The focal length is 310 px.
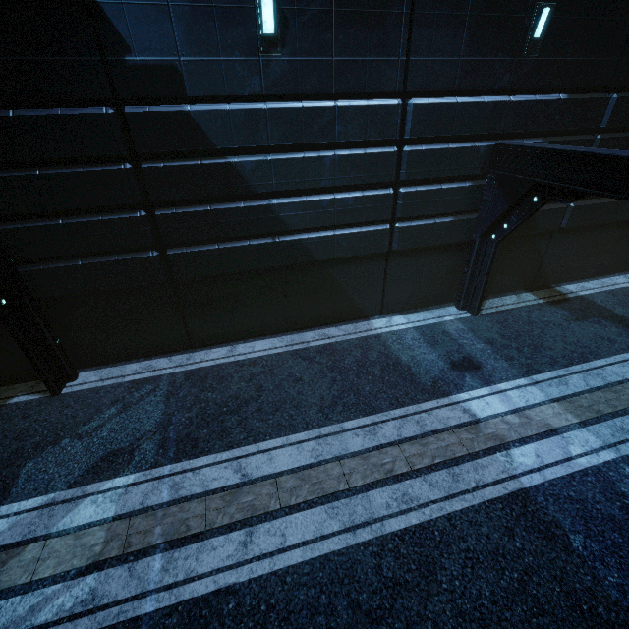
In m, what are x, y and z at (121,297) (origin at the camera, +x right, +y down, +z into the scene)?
(-4.85, -0.43, 7.90)

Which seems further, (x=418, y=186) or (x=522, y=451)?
(x=418, y=186)

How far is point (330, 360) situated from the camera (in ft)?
28.3

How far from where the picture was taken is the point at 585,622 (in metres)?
4.12

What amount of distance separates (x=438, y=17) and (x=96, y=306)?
33.3 ft

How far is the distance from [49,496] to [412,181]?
1028 centimetres

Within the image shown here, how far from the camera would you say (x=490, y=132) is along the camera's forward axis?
795 centimetres

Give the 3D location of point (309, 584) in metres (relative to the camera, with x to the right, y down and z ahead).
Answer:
(-0.08, 3.90, 4.55)

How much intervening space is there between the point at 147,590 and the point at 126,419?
359cm

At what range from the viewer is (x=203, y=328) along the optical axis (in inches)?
353

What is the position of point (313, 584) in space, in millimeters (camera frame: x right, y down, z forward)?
(-21, 3897, 4543)

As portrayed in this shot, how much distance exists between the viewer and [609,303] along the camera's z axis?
10.7 meters

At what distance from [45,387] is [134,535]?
5.22 m

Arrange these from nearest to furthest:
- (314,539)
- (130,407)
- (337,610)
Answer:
(337,610) → (314,539) → (130,407)

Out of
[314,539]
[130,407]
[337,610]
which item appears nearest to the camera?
[337,610]

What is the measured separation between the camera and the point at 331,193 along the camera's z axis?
25.7ft

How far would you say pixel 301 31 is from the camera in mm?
6148

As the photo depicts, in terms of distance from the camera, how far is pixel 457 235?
366 inches

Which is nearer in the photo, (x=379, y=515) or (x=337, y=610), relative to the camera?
(x=337, y=610)

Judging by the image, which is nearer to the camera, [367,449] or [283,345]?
[367,449]

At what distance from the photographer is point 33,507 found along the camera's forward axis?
5.57 m

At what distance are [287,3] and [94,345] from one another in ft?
29.1

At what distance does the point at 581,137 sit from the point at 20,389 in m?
16.4
